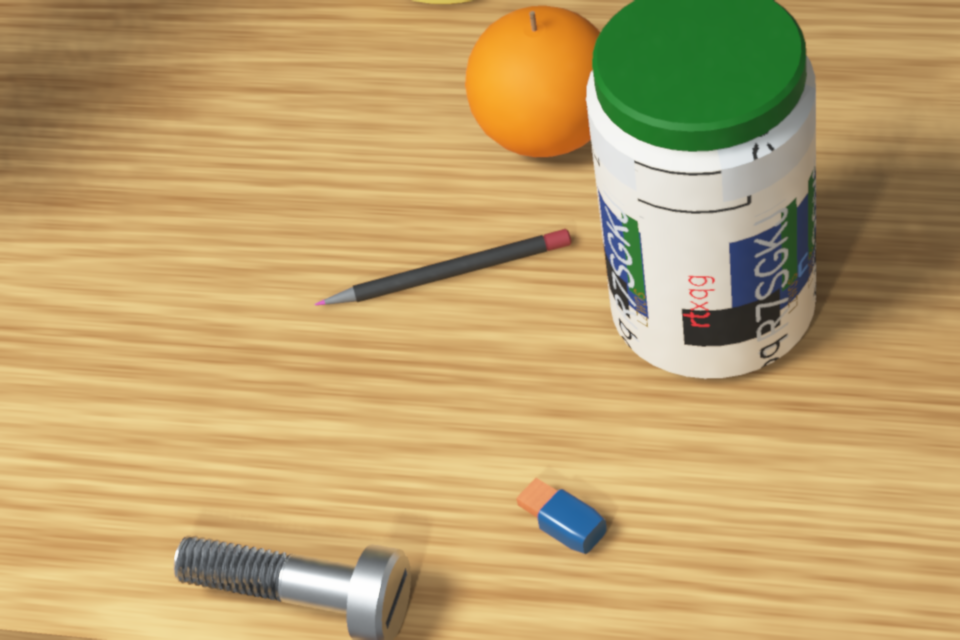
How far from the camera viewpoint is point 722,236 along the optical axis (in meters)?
0.82

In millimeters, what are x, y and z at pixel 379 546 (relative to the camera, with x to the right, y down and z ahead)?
(-39, 89, 821)

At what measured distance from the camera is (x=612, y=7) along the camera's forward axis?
3.432 feet

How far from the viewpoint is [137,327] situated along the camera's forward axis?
951mm

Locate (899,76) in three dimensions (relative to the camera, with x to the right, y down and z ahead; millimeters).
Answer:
(198, -115, 992)

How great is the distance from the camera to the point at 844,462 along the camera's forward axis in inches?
33.75

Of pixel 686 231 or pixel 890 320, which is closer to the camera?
pixel 686 231

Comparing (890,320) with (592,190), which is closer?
(890,320)

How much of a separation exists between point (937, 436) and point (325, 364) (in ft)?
0.87

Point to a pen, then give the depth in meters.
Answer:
[452, 267], 0.941 meters

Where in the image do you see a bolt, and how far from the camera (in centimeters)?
[306,581], 82.0 centimeters

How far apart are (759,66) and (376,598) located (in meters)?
0.25

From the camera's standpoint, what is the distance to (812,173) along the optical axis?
0.83 m

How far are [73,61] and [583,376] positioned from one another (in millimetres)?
340

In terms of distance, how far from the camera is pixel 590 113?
32.02 inches

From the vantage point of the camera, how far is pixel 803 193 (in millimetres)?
827

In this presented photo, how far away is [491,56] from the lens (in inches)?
37.33

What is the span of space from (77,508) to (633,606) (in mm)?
242

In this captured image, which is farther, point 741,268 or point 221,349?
point 221,349
